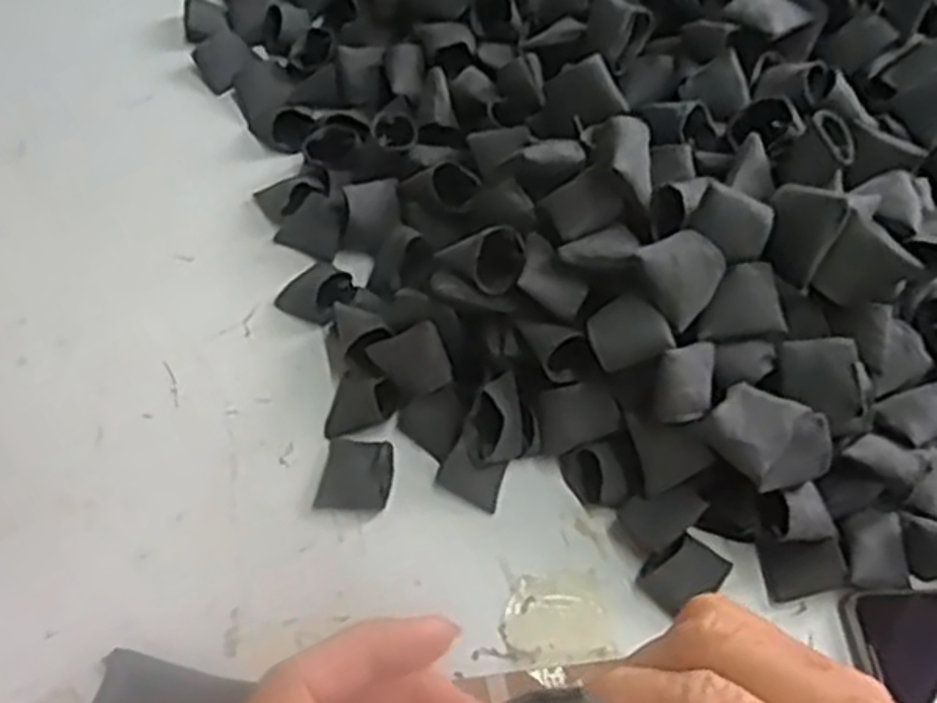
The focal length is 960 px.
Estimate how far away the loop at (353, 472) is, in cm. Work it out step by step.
Endpoints: (319, 477), (393, 477)
Physical size ≈ 4.0 cm
Apparent size = 393 − 319 = 74 px
Distance from the camera = focal length × physical size / apparent size = 960 × 4.0 / 74 = 51.9 cm
